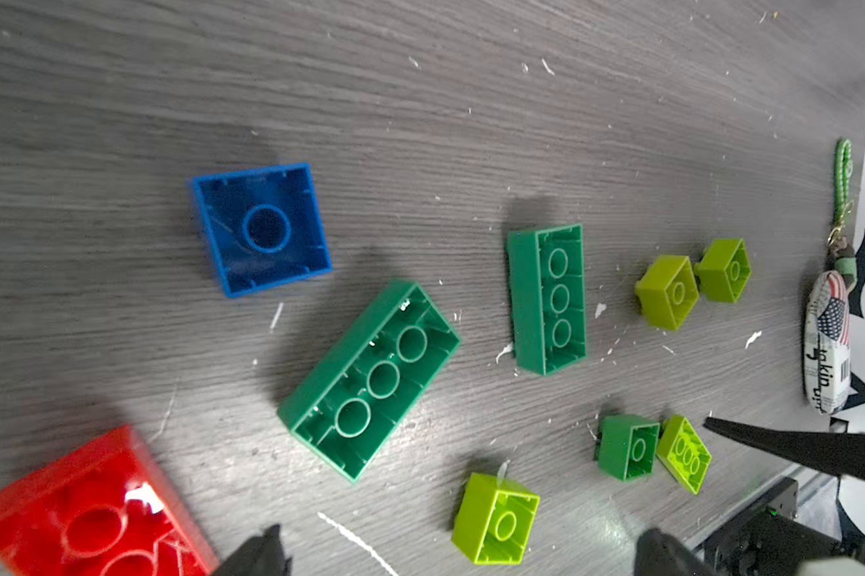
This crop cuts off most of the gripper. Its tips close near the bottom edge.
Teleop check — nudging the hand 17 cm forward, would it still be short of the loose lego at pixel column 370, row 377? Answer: no
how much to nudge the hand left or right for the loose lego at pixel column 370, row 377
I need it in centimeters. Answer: left: 2.9 cm
